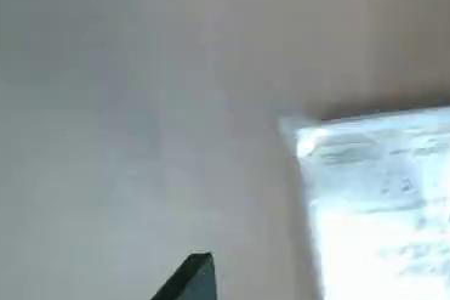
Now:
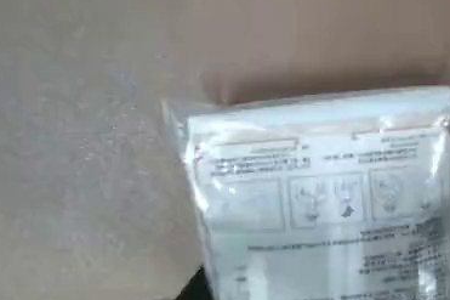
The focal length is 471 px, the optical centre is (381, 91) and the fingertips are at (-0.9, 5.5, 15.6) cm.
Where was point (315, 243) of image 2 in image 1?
[385, 208]
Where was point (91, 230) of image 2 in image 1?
[233, 218]
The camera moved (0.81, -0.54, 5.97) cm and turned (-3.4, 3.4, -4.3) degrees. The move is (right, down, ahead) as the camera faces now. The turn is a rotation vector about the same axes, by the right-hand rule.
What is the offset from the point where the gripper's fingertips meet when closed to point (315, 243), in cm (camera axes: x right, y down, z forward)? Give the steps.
Match in image 1: (385, 208)
Lens distortion: small
Without the rotation = (385, 208) rotated by (3.4, -3.4, 4.3) degrees = (350, 178)
Parallax in y = 178 - 243 = -65 px
Pixels from centre = 178 - 91 = 87 px
Depth = (focal length * move down - pixels from centre * move ahead) / parallax = (471 * (-0.54) - 87 * 5.97) / (-65) = (-254.34 - 519.39) / (-65) = -773.73 / (-65) = 11.9 cm
Right of the camera = (x - centre x) * depth / focal length = (315 - 381) * 11.9 / 471 = -1.7 cm
Down from the camera = (y - centre y) * depth / focal length = (243 - 91) * 11.9 / 471 = 3.8 cm
From the fingertips = (right, down, depth) - fingertips = (-1.7, 3.8, 11.9) - (-0.9, 5.5, 15.6) = (-0.8, -1.7, -3.7) cm
Is that point where the fingertips would close? no
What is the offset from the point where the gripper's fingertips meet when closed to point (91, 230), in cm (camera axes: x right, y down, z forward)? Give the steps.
Match in image 1: (233, 218)
Lens distortion: small
Without the rotation = (233, 218) rotated by (3.4, -3.4, 4.3) degrees = (196, 178)
Parallax in x = 196 - 91 = 105 px
Pixels from centre = 196 - 381 = -185 px
Depth = (focal length * move right - pixels from centre * move ahead) / parallax = (471 * 0.81 - (-185) * 5.97) / 105 = (381.51 - (-1104.45)) / 105 = 1485.96 / 105 = 14.2 cm
Right of the camera = (x - centre x) * depth / focal length = (91 - 381) * 14.2 / 471 = -8.7 cm
Down from the camera = (y - centre y) * depth / focal length = (230 - 91) * 14.2 / 471 = 4.2 cm
From the fingertips = (right, down, depth) - fingertips = (-8.7, 4.2, 14.2) - (-0.9, 5.5, 15.6) = (-7.8, -1.3, -1.4) cm
Is that point where the fingertips would close? no
